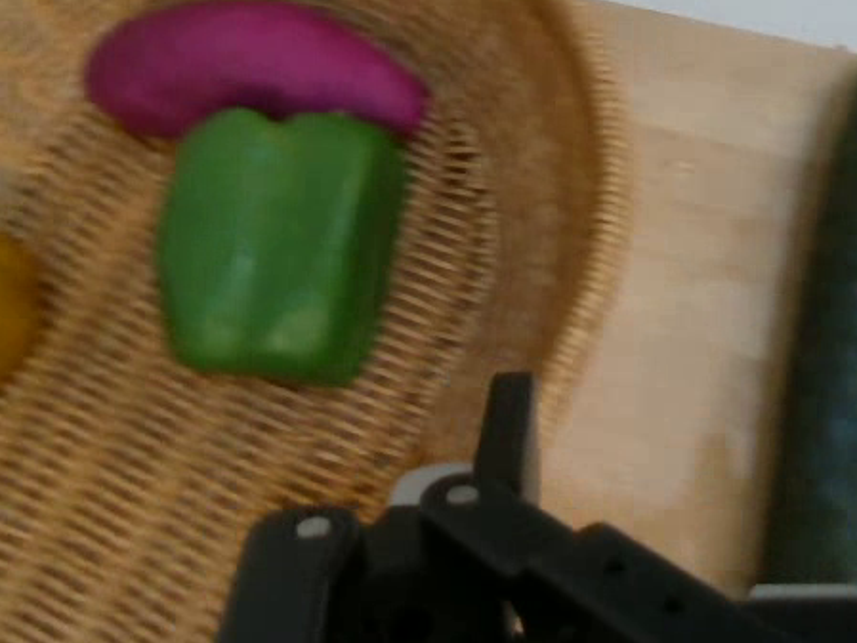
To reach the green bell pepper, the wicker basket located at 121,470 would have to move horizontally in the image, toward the right.
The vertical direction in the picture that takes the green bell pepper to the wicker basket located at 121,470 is down.
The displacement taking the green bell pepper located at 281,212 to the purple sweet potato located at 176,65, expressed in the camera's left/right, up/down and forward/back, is 43 mm left, 47 mm up and 37 mm forward.
